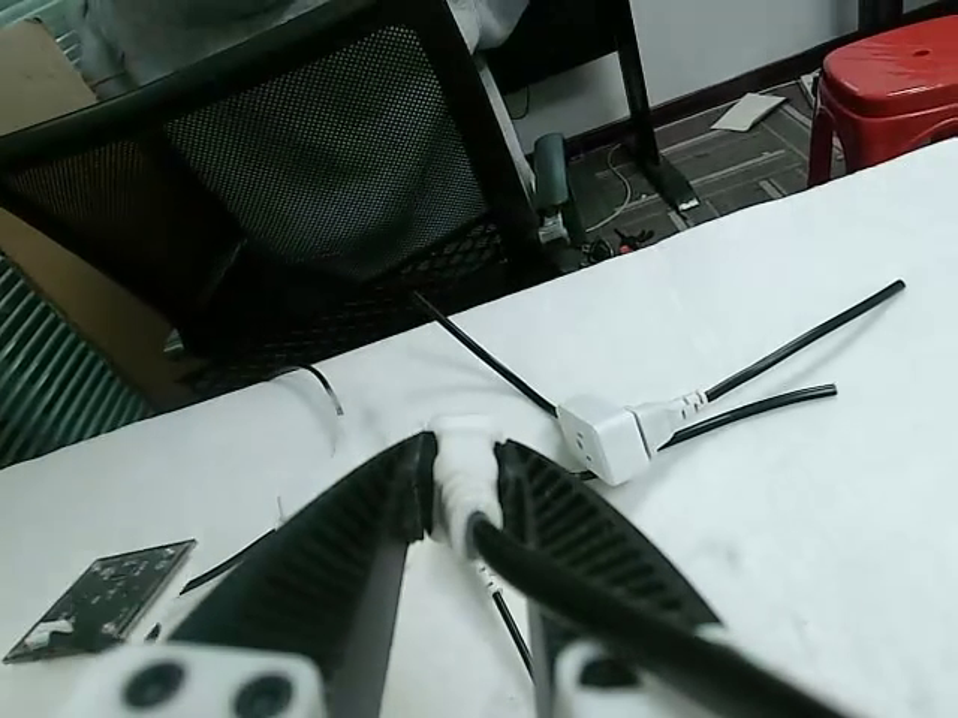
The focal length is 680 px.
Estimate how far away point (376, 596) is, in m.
0.095
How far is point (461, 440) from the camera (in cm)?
12.6
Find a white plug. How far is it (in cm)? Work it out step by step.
Pixel: (457, 476)
Edge pixels: (435, 487), (498, 488)
Span in the image = √((498 − 435)² + (488 − 487)²) = 63 px
True span ≈ 1.1 cm
Distance = focal length × true span / span in the image = 680 × 1.1 / 63 = 11.9 cm
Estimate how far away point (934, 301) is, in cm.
32.4
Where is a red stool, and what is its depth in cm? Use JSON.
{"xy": [898, 77], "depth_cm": 98.2}
